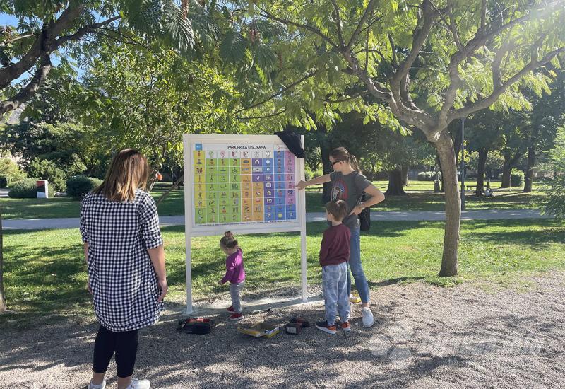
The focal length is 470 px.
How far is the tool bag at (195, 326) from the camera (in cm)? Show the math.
Endpoints: (177, 325), (213, 325)
True size: about 36.0 cm
Size in pixels = 213 - 177 = 36 px
Depth = focal length * true size / size in pixels = 470 * 36.0 / 36 = 470.0 cm
